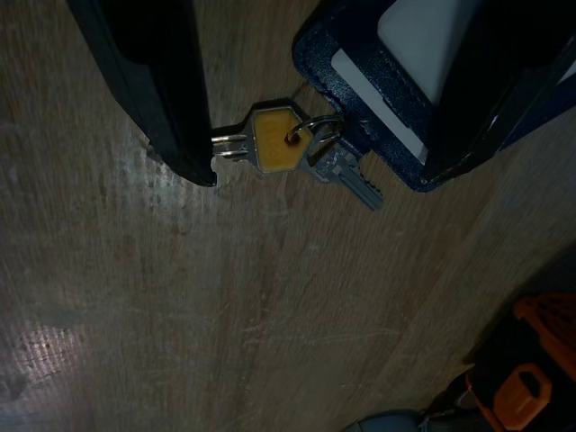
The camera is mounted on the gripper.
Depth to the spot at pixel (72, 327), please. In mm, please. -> 161 mm.
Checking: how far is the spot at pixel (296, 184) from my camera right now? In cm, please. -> 13.8 cm.
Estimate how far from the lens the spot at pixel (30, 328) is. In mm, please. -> 156 mm.
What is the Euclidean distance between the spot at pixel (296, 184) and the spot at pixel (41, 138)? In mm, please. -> 85 mm.
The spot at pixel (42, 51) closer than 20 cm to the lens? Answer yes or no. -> Yes.
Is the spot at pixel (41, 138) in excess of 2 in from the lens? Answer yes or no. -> Yes.
